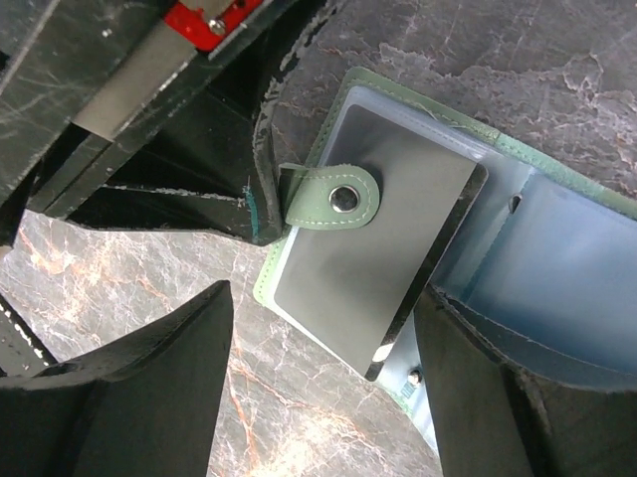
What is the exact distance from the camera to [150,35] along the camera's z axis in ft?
0.206

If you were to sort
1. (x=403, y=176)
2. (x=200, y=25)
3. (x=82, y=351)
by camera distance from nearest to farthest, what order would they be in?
(x=200, y=25), (x=403, y=176), (x=82, y=351)

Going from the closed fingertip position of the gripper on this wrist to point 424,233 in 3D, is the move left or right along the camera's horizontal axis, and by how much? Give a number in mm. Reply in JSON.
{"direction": "right", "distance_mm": 33}

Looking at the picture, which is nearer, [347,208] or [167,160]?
[167,160]

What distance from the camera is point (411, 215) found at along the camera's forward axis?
0.460 feet

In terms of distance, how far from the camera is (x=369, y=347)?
155 mm

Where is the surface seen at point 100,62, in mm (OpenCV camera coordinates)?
(-32, -26, 63)

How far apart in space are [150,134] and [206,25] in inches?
1.05

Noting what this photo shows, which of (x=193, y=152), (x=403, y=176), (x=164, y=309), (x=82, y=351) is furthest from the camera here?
(x=82, y=351)

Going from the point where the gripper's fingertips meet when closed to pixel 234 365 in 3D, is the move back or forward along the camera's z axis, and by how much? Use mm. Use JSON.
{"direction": "forward", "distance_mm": 54}

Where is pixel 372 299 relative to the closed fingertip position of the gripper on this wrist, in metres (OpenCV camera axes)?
(0.018, 0.004, 0.002)

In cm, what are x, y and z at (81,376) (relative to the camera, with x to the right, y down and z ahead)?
(-3.8, 2.2, 6.9)

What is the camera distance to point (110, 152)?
0.089 m

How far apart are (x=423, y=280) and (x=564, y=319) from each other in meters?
0.045

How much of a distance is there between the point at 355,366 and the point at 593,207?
9.4 cm

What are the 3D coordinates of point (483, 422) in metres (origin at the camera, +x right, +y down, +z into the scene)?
(0.032, 0.036, 0.082)

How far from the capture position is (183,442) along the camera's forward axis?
0.316 ft

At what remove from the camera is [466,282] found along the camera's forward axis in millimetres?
143

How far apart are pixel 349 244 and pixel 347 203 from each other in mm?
16

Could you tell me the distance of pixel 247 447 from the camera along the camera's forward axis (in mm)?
210

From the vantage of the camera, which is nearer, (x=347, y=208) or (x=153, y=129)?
(x=153, y=129)

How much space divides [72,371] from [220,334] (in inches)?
2.16

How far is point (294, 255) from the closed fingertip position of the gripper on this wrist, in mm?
23

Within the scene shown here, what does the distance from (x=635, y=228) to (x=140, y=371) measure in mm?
133

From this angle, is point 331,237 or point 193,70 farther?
point 331,237

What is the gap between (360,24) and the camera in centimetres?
15.2

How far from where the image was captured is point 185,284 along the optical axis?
0.678ft
